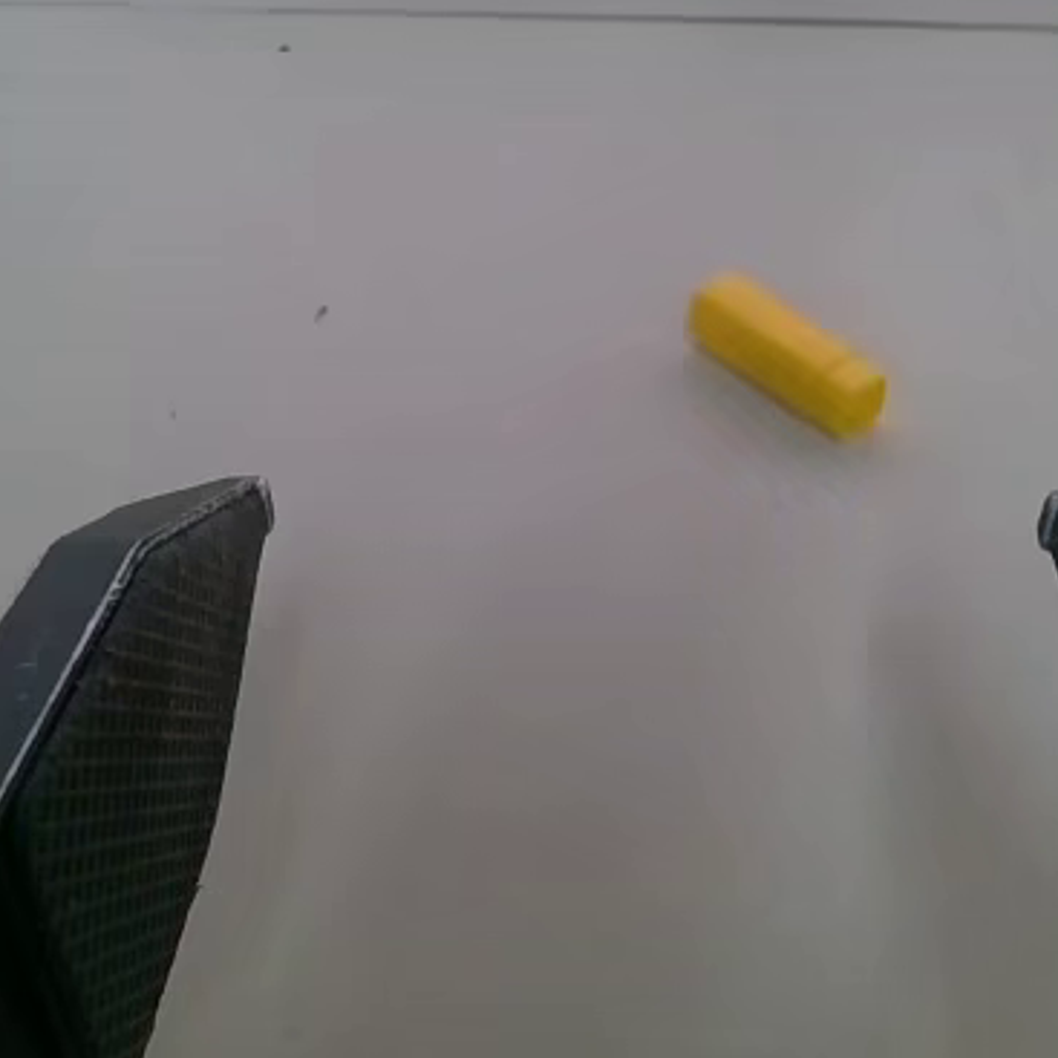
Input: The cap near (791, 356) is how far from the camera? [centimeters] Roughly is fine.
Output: About 17 centimeters.
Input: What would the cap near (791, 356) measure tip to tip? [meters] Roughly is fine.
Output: I'd say 0.04 meters.
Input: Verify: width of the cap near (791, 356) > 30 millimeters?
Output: No
